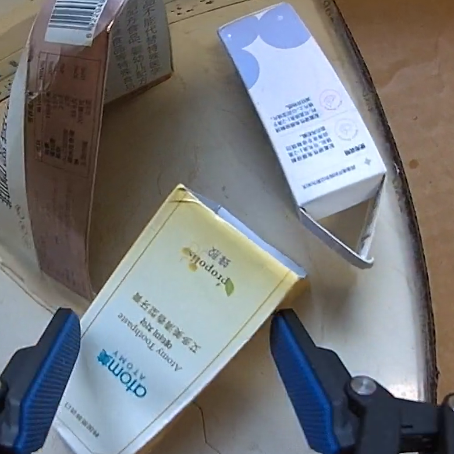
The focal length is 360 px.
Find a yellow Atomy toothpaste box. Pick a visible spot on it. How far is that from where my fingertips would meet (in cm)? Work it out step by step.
Where the fingertips would meet: pixel (178, 318), depth ≈ 12.9 cm
Yellow Atomy toothpaste box: pixel (180, 333), depth ≈ 11.6 cm
Forward = object depth − fingertip depth = 11.6 − 12.9 = -1.3 cm
Right of the fingertips ≈ 0.1 cm
Down from the fingertips ≈ 0.1 cm
Total distance = √(forward² + right² + down²) = √((-1.3)² + 0.1² + 0.1²) = 1.3 cm
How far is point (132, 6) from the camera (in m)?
0.104
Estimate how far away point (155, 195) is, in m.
0.174
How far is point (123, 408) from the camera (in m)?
0.121
